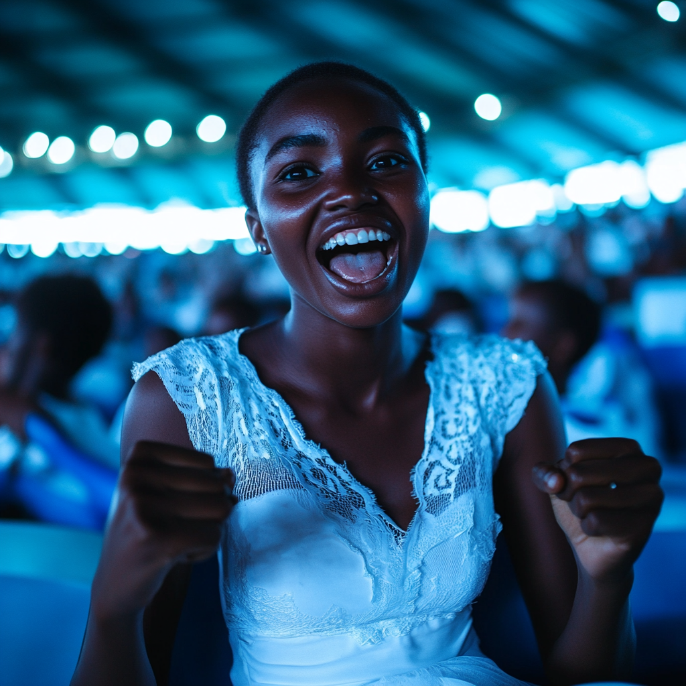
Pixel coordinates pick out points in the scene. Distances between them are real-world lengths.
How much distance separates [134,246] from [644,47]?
12515 mm

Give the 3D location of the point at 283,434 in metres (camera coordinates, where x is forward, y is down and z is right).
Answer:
(1.07, 0.16, -0.10)

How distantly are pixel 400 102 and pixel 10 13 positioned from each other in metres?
11.0

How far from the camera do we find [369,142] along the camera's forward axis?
104 cm

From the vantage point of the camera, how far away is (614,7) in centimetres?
919

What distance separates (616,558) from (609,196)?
13.6 meters

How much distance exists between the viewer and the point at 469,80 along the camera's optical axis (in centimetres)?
1216

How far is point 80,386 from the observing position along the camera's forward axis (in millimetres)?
3090

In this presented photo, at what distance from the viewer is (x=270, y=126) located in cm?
109

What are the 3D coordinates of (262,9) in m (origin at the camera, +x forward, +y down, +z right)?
(10.11, -5.37, -1.30)

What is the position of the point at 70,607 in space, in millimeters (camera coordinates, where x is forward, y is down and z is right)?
(1183, 499, -515)

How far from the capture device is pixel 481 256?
8609mm

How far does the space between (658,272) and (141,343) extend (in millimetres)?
4494

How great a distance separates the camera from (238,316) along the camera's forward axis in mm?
3027

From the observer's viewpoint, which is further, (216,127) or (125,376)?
(216,127)

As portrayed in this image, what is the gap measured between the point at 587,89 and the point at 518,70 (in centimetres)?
130

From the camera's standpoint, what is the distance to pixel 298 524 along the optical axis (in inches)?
38.1

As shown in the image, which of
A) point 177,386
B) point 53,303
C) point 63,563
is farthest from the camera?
point 53,303

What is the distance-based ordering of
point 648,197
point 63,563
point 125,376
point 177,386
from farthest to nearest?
1. point 648,197
2. point 125,376
3. point 63,563
4. point 177,386

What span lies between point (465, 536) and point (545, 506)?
21cm

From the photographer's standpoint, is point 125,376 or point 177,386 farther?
point 125,376

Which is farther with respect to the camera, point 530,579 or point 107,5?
point 107,5

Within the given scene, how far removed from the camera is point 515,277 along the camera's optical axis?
7812 mm
